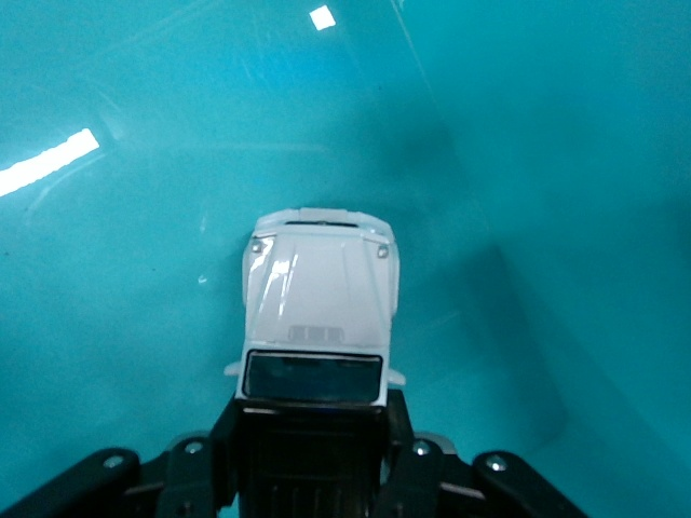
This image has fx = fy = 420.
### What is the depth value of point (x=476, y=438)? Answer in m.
0.205 m.

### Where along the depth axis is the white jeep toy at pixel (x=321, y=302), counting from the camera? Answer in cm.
13.8 cm.

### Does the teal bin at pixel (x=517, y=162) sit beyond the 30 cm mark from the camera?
No.

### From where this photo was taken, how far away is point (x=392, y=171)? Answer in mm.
169 mm.

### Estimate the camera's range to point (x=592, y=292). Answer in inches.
5.8 in.

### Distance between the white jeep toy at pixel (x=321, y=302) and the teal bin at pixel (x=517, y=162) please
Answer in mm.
85 mm.

